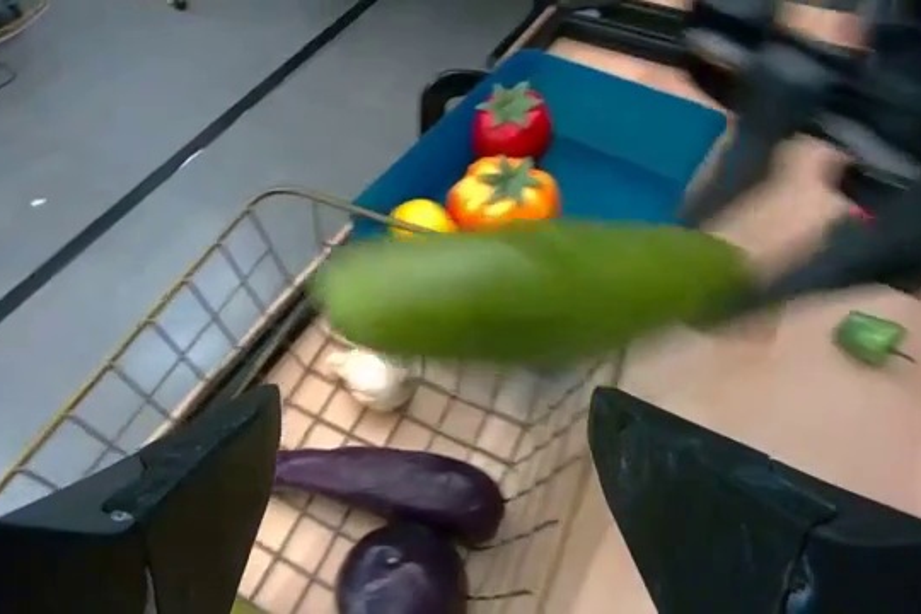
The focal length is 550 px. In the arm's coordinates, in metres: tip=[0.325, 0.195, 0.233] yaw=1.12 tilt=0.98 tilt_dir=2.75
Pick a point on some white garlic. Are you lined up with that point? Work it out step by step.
White garlic: pixel (365, 376)
Spot straight below the gripper: (448, 587)
Gap right in the picture: about -0.045 m
Gap up in the picture: about 0.123 m
Picture right, in the arm's axes = (cos(yaw), sin(yaw)) = (cos(1.12), sin(1.12)) = (0.436, 0.900)
Picture up, in the arm's axes = (-sin(yaw), cos(yaw)) = (-0.900, 0.436)
Move = gap right * picture right + gap up * picture up = -0.045 * (0.436, 0.900) + 0.123 * (-0.900, 0.436) = (-0.130, 0.013) m
New position = tip + move = (0.325, 0.195) + (-0.130, 0.013) = (0.195, 0.208) m
Length of the move = sqrt((-0.130)^2 + 0.013^2) = 0.131 m
Lined up (within 0.02 m)? 0.131 >= 0.02, so no
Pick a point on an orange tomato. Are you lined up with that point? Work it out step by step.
Orange tomato: pixel (505, 190)
Spot straight below the gripper: (448, 587)
Gap right in the picture: about 0.056 m
Gap up in the picture: about 0.255 m
Picture right, in the arm's axes = (cos(yaw), sin(yaw)) = (cos(1.12), sin(1.12)) = (0.436, 0.900)
Picture up, in the arm's axes = (-sin(yaw), cos(yaw)) = (-0.900, 0.436)
Move = gap right * picture right + gap up * picture up = 0.056 * (0.436, 0.900) + 0.255 * (-0.900, 0.436) = (-0.205, 0.162) m
New position = tip + move = (0.325, 0.195) + (-0.205, 0.162) = (0.120, 0.357) m
Length of the move = sqrt((-0.205)^2 + 0.162^2) = 0.261 m
Lined up (within 0.02 m)? 0.261 >= 0.02, so no
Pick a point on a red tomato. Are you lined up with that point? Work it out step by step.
Red tomato: pixel (509, 120)
Spot straight below the gripper: (448, 587)
Gap right in the picture: about 0.069 m
Gap up in the picture: about 0.344 m
Picture right, in the arm's axes = (cos(yaw), sin(yaw)) = (cos(1.12), sin(1.12)) = (0.436, 0.900)
Picture up, in the arm's axes = (-sin(yaw), cos(yaw)) = (-0.900, 0.436)
Move = gap right * picture right + gap up * picture up = 0.069 * (0.436, 0.900) + 0.344 * (-0.900, 0.436) = (-0.280, 0.212) m
New position = tip + move = (0.325, 0.195) + (-0.280, 0.212) = (0.045, 0.407) m
Length of the move = sqrt((-0.280)^2 + 0.212^2) = 0.351 m
Lined up (within 0.02 m)? 0.351 >= 0.02, so no
